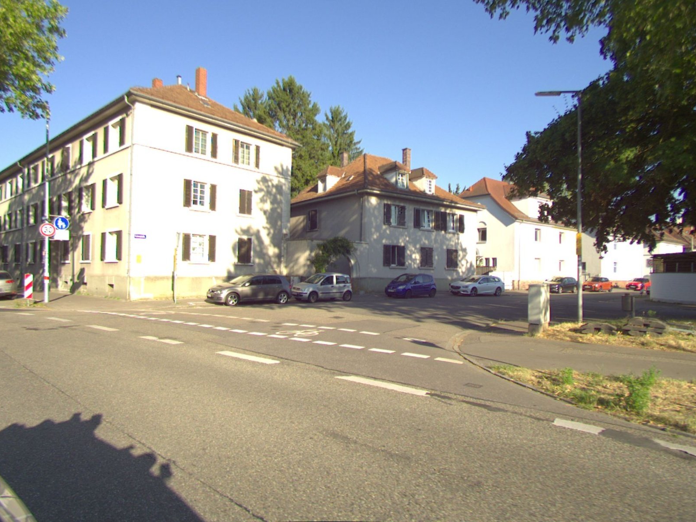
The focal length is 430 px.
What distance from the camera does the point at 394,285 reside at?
27278mm

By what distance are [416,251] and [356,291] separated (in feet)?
22.3

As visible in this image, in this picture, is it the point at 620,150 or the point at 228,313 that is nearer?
the point at 620,150

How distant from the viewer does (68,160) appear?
26.7 m

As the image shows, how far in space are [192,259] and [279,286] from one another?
17.9 ft

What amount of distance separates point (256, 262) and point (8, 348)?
61.0 feet

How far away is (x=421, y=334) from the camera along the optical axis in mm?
10915

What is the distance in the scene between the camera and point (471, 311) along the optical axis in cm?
1723

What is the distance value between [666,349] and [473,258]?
29394 mm

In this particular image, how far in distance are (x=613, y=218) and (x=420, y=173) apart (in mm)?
19089

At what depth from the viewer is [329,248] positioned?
27.4m

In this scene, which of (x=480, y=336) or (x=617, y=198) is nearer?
(x=480, y=336)

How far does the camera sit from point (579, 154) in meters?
12.5

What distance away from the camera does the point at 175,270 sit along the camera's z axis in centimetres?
1964

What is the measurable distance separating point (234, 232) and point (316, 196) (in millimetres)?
9885

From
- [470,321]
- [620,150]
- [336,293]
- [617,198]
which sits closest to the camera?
[620,150]

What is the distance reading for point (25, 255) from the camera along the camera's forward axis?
33.0 metres

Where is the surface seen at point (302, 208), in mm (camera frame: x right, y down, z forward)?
(-3822, -4246, 36084)

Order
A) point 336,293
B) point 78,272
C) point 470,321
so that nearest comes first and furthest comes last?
point 470,321
point 336,293
point 78,272

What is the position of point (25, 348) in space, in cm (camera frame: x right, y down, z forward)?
(-607, 160, 797)

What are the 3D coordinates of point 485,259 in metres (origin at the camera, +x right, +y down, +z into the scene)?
(13.79, -0.21, 44.05)

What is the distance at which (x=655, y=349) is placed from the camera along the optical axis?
8.94 metres

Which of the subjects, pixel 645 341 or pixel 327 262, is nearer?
pixel 645 341
